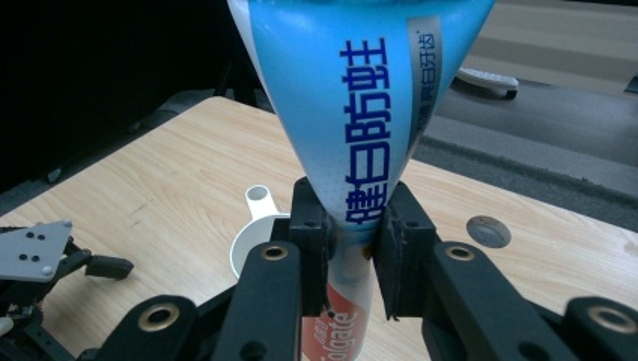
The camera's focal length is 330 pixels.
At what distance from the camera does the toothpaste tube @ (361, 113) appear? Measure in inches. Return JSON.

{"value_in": 2.6}

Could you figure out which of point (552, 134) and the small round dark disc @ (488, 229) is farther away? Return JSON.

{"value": "point (552, 134)"}

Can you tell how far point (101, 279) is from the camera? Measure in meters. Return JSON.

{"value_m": 0.358}

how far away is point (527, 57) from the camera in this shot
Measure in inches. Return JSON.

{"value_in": 47.5}

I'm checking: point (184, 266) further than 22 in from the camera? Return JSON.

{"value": false}

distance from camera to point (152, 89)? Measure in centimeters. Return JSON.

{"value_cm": 145.1}

